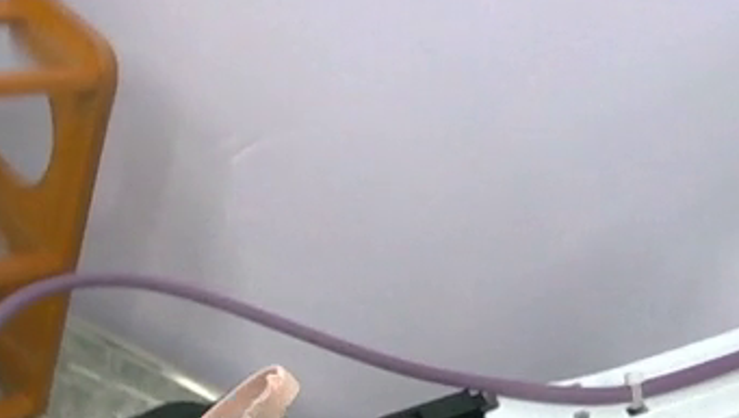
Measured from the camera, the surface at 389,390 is 31 inches away.
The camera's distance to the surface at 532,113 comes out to 26 inches.
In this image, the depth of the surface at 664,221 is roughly 27 inches.
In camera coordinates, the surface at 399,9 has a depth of 26 inches.
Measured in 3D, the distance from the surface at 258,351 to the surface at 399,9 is 13 inches.
